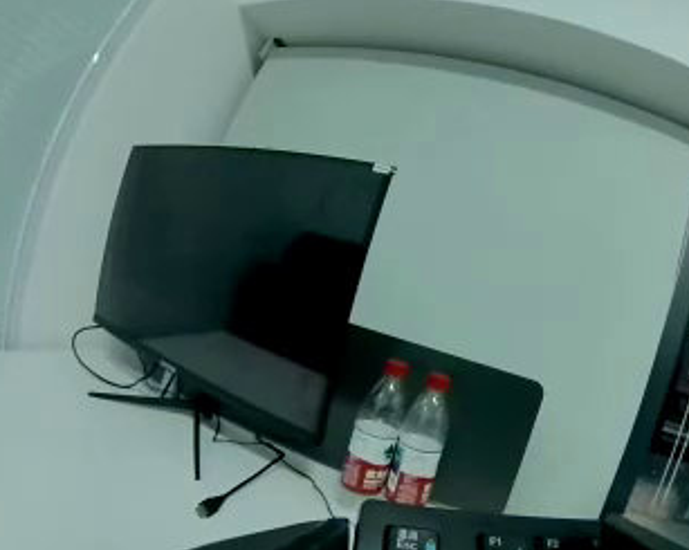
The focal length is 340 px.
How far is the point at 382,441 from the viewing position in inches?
16.01

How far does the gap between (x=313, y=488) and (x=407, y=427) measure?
0.181 meters

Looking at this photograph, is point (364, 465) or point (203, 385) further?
point (203, 385)

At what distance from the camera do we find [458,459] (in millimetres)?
426

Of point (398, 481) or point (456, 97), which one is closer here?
point (398, 481)

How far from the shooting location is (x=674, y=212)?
52.4cm

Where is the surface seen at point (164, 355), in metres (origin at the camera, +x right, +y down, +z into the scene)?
(-0.298, 0.117, 0.560)

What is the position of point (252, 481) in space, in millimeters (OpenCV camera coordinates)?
(-147, 277, 441)

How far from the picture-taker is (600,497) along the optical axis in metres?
0.455

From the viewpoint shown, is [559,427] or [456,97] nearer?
[559,427]

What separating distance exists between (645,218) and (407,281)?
0.547 m

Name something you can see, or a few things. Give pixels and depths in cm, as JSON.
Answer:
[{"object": "Esc key", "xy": [407, 546], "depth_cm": 7.9}]

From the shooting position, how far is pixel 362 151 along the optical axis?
83.5cm

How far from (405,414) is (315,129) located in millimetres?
753

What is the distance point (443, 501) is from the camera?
0.426 meters

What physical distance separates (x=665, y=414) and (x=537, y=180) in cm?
66.4

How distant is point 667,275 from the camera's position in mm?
504

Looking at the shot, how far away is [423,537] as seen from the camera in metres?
0.080
